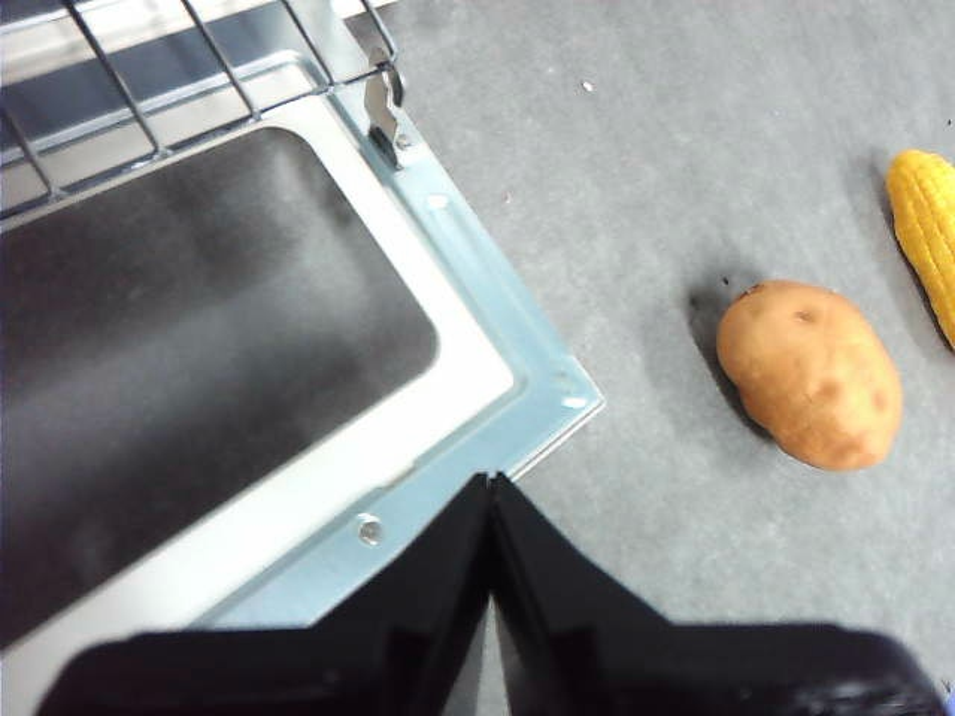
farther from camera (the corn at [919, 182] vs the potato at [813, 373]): the corn
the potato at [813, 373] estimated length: 9.4 cm
